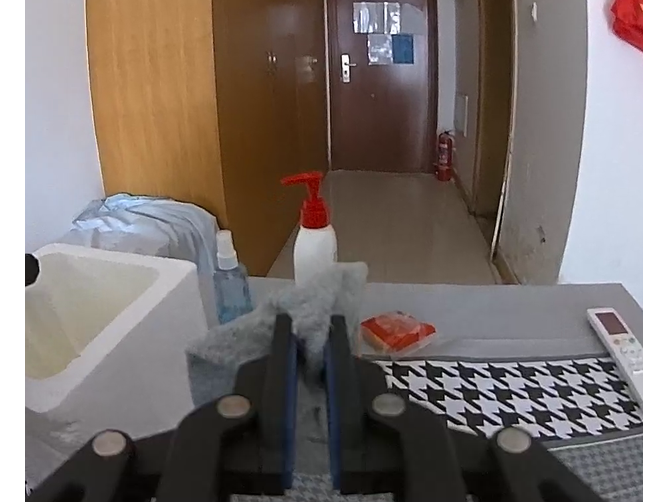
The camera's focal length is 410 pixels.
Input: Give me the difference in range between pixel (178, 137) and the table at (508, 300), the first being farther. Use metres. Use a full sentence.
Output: Subtracting the depth of the table at (508, 300) from that of pixel (178, 137) gives 0.90 m.
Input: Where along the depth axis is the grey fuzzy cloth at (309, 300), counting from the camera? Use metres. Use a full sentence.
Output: The distance between the camera and the grey fuzzy cloth at (309, 300) comes out to 0.13 m.
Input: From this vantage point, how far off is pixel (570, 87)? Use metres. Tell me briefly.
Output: Measured from the camera, pixel (570, 87) is 1.17 m away.
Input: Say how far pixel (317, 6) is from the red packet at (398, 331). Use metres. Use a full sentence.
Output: In the real scene, pixel (317, 6) and the red packet at (398, 331) are separated by 3.32 m, point to point.
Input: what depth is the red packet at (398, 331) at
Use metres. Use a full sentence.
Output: The distance between the camera and the red packet at (398, 331) comes out to 0.45 m.
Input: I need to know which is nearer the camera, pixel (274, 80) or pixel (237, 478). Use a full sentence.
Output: Out of pixel (274, 80) and pixel (237, 478), closest to the camera is pixel (237, 478).
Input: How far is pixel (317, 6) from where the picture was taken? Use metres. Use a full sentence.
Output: The estimated depth of pixel (317, 6) from the camera is 2.99 m.
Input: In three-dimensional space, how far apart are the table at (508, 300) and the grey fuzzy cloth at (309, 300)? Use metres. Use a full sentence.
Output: Measured in 3D, the distance from the table at (508, 300) to the grey fuzzy cloth at (309, 300) is 0.48 m.
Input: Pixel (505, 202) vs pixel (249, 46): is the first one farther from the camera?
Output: yes
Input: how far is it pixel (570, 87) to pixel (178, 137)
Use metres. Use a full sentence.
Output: The real-world distance between pixel (570, 87) and pixel (178, 137) is approximately 1.46 m.
